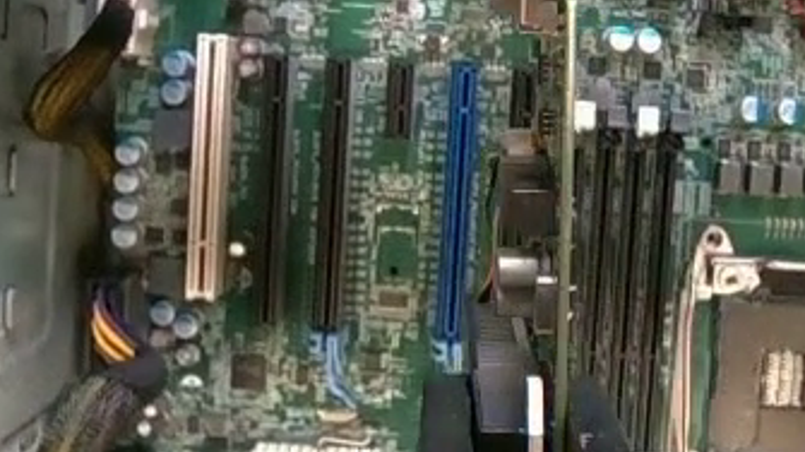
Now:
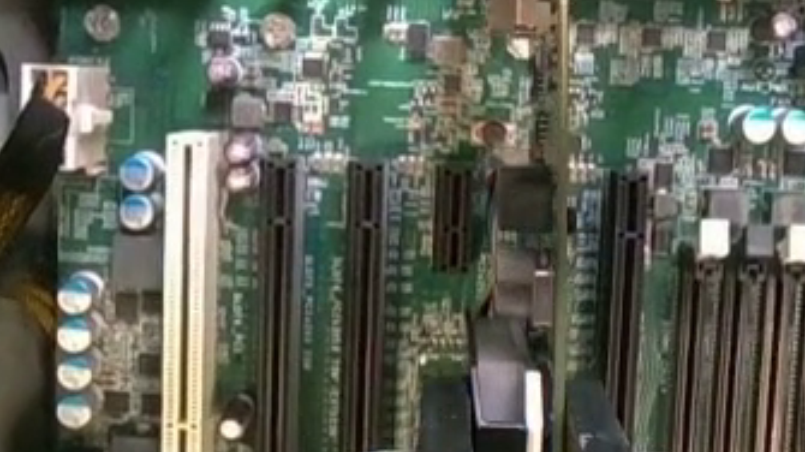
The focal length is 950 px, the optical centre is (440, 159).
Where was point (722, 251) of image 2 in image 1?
[589, 125]
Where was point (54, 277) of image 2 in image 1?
[111, 140]
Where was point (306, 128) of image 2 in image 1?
[297, 36]
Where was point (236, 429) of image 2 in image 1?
[241, 250]
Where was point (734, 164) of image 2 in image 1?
[607, 69]
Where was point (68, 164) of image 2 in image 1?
[130, 49]
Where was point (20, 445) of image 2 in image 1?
[84, 261]
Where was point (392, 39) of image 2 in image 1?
out of view
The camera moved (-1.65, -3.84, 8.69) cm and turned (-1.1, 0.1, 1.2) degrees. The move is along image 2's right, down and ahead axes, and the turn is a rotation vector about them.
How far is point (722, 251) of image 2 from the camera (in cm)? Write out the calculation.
In image 1: (589, 125)
Lens distortion: small
With the camera's turn undone = (589, 125) rotated by (1.1, -0.1, -1.2) degrees = (586, 104)
Shift in y = 104 - 251 = -147 px
Pixels from centre = 104 - 159 = -55 px
Depth = (focal length · move down - pixels from centre · move ahead) / shift = (950 · (-3.84) - (-55) · 8.69) / (-147) = (-3648 - (-477.95)) / (-147) = -3170.05 / (-147) = 21.6 cm
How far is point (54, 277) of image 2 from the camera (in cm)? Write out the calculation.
In image 1: (111, 140)
Lens distortion: small
With the camera's turn undone = (111, 140) rotated by (1.1, -0.1, -1.2) degrees = (108, 129)
Shift in y = 129 - 277 = -148 px
Pixels from centre = 129 - 159 = -30 px
Depth = (focal length · move down - pixels from centre · move ahead) / shift = (950 · (-3.84) - (-30) · 8.69) / (-148) = (-3648 - (-260.7)) / (-148) = -3387.3 / (-148) = 22.9 cm
